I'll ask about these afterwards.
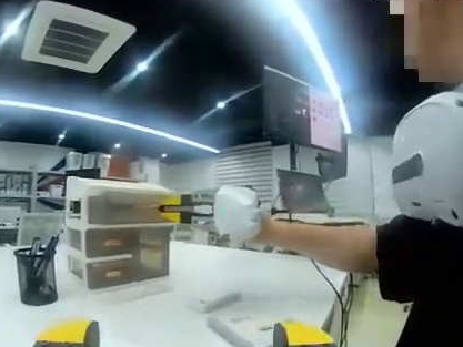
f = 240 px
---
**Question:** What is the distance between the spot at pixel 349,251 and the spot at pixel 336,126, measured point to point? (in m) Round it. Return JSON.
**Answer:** {"value_m": 1.1}

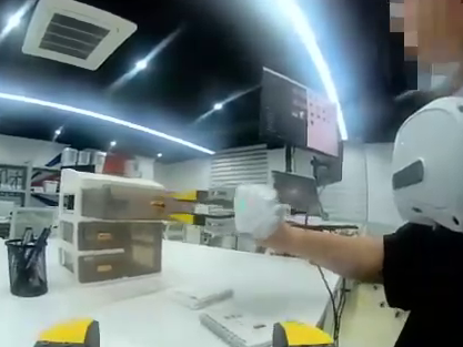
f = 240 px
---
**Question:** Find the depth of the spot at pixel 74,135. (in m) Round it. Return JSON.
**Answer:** {"value_m": 4.5}

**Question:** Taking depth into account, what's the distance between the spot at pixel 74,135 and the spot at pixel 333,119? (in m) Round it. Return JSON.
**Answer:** {"value_m": 5.3}

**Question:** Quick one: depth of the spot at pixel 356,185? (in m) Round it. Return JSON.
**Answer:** {"value_m": 4.2}

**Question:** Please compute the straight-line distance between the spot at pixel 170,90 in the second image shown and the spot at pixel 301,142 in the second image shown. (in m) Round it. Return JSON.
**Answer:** {"value_m": 2.8}

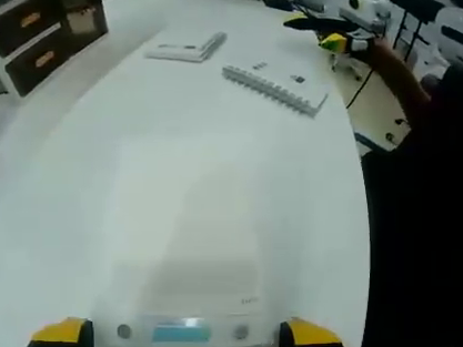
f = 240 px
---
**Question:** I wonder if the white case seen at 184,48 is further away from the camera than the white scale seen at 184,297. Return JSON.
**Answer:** {"value": true}

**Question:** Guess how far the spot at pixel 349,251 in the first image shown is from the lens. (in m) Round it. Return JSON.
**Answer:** {"value_m": 0.4}

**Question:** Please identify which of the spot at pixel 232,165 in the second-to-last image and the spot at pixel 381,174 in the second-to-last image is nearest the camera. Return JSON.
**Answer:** {"value": "spot at pixel 381,174 in the second-to-last image"}

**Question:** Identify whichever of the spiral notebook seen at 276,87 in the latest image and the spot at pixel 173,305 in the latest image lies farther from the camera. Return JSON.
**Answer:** {"value": "spiral notebook seen at 276,87 in the latest image"}

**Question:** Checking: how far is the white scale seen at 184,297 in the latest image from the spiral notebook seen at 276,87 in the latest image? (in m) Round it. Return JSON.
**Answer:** {"value_m": 0.2}

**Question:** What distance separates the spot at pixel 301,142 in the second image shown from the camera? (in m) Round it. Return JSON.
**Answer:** {"value_m": 1.1}

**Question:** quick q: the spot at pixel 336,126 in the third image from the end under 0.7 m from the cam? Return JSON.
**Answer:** {"value": false}

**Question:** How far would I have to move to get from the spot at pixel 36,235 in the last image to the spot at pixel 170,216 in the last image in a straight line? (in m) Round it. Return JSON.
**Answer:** {"value_m": 0.1}

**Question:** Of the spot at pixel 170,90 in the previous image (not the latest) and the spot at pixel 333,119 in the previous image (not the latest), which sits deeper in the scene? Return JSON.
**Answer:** {"value": "spot at pixel 170,90 in the previous image (not the latest)"}

